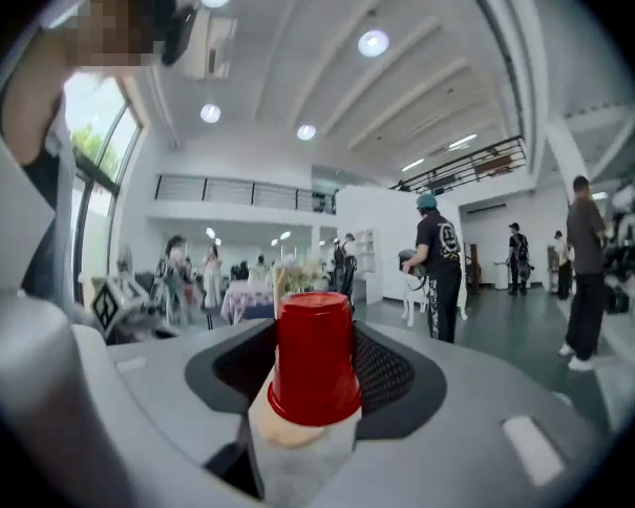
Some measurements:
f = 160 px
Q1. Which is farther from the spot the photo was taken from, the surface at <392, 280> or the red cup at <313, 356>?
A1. The surface at <392, 280>

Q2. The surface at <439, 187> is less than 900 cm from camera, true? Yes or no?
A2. Yes

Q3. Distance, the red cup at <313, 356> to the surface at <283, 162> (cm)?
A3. 608.0 cm

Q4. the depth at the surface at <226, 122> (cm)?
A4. 412.3 cm

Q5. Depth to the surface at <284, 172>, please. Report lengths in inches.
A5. 199.6 in

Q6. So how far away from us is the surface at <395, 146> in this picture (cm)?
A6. 556.0 cm

